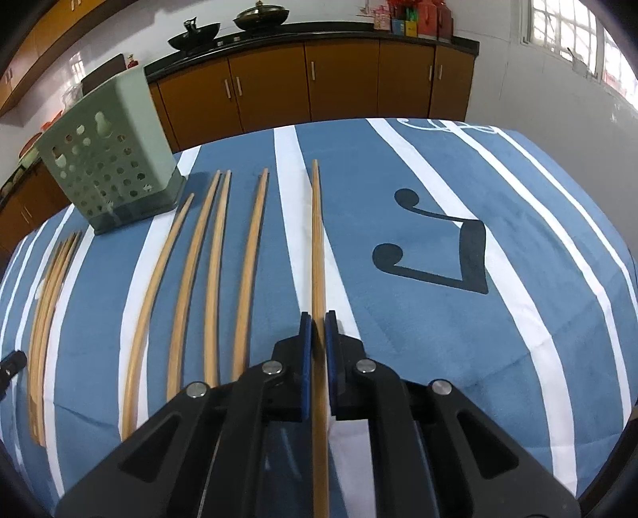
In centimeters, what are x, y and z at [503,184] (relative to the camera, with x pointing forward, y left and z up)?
(21.4, -21.5, 8.8)

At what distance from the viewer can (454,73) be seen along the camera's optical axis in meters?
1.077

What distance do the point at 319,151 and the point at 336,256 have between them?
0.148m

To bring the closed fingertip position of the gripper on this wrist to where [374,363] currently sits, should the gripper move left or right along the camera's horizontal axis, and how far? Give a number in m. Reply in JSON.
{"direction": "right", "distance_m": 0.019}

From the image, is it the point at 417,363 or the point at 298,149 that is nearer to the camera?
the point at 417,363

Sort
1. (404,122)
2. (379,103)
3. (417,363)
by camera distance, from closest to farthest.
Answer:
(417,363), (404,122), (379,103)

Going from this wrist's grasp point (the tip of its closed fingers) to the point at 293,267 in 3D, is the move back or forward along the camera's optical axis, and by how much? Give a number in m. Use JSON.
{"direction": "forward", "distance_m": 0.029}

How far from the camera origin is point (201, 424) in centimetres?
5.2

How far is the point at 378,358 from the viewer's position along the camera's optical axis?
0.390 ft

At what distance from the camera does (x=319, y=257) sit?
16.0 cm

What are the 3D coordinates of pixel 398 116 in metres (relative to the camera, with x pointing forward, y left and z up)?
(1.320, -0.517, 0.921)

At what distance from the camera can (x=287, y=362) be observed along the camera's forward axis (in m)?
0.085

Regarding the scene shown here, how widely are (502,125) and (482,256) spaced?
1.668 meters

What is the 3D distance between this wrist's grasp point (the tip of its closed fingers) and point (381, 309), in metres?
0.037

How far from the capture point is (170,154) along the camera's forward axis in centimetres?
20.2

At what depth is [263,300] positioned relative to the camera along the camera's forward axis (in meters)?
0.144

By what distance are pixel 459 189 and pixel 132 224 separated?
13.23 inches

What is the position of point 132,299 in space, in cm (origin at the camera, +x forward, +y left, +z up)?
(14.8, 14.3, -3.1)

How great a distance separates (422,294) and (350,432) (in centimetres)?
9.0

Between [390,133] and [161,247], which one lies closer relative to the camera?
[161,247]

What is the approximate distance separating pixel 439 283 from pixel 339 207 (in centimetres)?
9.7

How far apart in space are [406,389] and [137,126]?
0.793 ft

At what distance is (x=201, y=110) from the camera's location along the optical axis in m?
1.007

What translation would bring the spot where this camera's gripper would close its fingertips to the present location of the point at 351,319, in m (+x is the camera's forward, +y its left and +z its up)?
(0.005, -0.018, 0.003)

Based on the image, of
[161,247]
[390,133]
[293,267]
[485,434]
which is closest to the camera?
[485,434]

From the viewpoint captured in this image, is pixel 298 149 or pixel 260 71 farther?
pixel 260 71

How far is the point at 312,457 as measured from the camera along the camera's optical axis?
8.6cm
